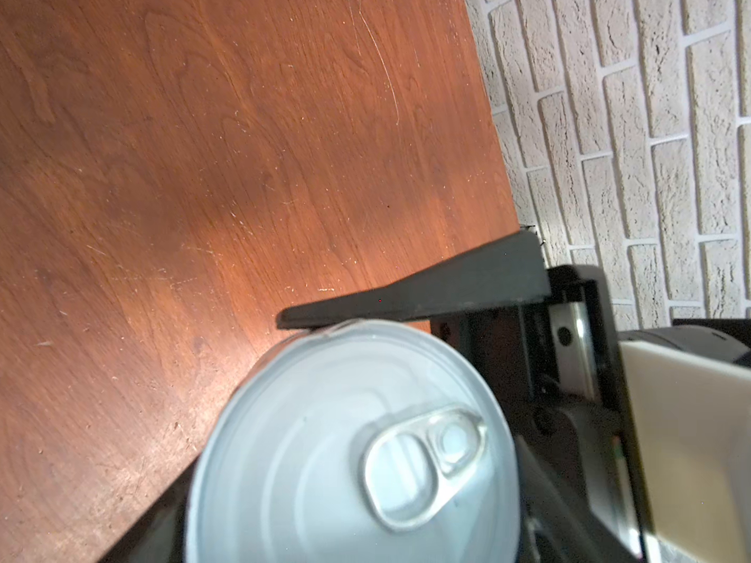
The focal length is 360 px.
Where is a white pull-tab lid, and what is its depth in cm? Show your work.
Position in the image: (349, 440)
Opposite edges: (208, 441), (512, 441)
Apparent span = 512 - 208 = 304 px
Real span ≈ 6.8 cm
Distance = focal length · real span / apparent span = 360 · 6.8 / 304 = 8.1 cm
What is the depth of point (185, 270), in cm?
25.1
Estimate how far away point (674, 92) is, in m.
0.487
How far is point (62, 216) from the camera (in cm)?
20.5
